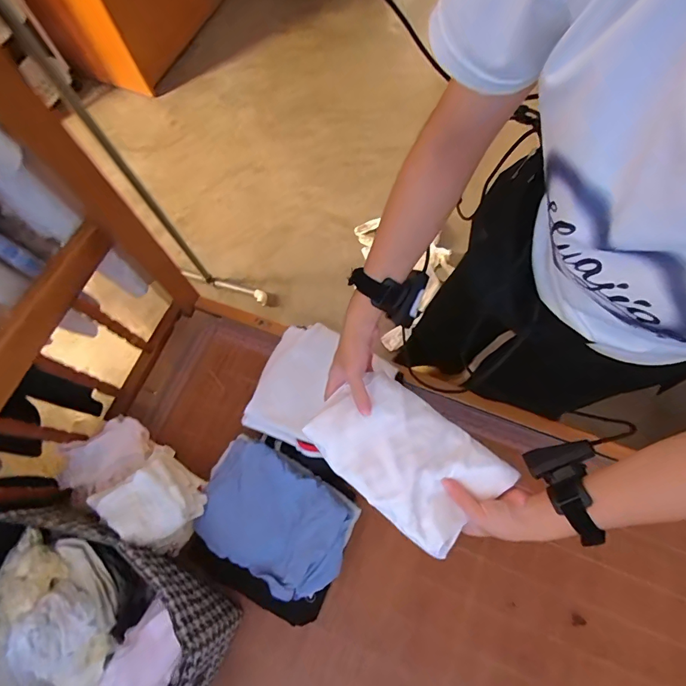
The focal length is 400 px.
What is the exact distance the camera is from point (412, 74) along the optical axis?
170.3cm

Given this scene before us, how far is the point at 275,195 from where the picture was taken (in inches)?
58.89

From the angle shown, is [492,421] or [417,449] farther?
[492,421]

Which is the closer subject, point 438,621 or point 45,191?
point 45,191

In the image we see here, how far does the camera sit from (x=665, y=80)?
0.18 m

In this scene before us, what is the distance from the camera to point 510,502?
447mm

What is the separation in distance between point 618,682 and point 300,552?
55.8cm

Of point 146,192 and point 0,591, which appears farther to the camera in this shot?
point 146,192

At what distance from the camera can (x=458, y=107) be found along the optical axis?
1.105 ft

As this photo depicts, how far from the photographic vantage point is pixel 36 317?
57.3 centimetres

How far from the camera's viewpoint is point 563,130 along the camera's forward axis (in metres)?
0.25

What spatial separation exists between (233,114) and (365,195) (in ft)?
2.24

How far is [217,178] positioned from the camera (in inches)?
59.58

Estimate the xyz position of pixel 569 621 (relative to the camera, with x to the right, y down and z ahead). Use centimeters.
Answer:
(38.5, 47.7, 68.2)

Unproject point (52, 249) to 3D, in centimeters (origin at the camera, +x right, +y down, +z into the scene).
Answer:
(-58.7, -18.8, 79.9)

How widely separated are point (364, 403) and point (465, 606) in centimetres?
50.8

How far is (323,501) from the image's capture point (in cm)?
67.2

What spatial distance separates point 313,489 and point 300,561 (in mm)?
114

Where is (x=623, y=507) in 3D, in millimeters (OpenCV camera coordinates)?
(257, 152, 371)

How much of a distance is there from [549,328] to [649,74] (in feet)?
1.12

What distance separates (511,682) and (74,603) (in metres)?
0.72

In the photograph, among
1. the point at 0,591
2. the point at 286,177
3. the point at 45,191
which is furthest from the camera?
the point at 286,177

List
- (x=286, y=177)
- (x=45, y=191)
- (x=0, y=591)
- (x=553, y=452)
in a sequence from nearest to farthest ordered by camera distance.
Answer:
(x=553, y=452), (x=45, y=191), (x=0, y=591), (x=286, y=177)
